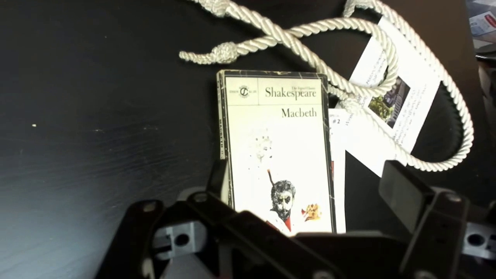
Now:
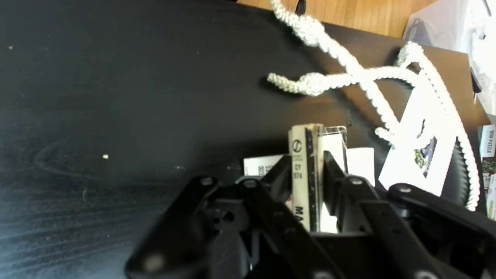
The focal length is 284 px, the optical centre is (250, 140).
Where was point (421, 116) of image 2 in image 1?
[383, 63]
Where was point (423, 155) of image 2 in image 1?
[387, 105]
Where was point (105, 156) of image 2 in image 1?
[34, 125]
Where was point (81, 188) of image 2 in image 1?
[18, 148]
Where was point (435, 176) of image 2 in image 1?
[408, 124]
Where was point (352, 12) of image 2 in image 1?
out of view
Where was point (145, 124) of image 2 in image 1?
[66, 100]
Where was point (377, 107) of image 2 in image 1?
[308, 61]
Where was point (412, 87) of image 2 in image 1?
[369, 35]
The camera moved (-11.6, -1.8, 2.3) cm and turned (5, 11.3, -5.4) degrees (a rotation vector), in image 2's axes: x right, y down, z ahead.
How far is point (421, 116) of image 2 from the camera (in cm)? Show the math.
In image 1: (383, 63)
Lens distortion: small
With the camera's turn undone = (383, 63) rotated by (-5, -11.3, 5.4) degrees = (323, 103)
Shift in x = 323 − 421 = -98 px
Pixels from centre = 323 − 250 = 73 px
Depth = (focal length × move right − pixels from centre × move ahead) / shift = (284 × (-11.6) − 73 × 2.3) / (-98) = (-3294.4 − 167.9) / (-98) = -3462.3 / (-98) = 35.3 cm
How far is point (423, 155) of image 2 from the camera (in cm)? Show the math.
In image 1: (387, 105)
Lens distortion: small
With the camera's turn undone = (387, 105) rotated by (-5, -11.3, 5.4) degrees = (324, 141)
Shift in x = 324 − 423 = -99 px
Pixels from centre = 324 − 250 = 74 px
Depth = (focal length × move right − pixels from centre × move ahead) / shift = (284 × (-11.6) − 74 × 2.3) / (-99) = (-3294.4 − 170.2) / (-99) = -3464.6 / (-99) = 35.0 cm
